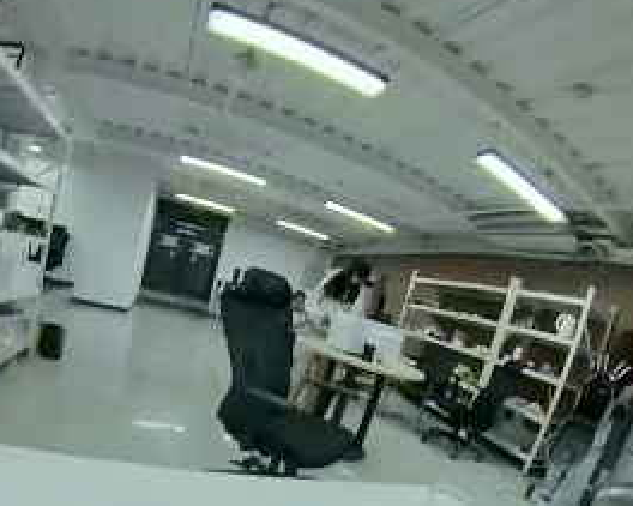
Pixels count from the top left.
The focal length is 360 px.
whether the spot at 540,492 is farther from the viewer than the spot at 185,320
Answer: No.
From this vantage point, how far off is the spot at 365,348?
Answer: 2.19 m.
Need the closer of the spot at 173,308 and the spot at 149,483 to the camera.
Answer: The spot at 149,483.
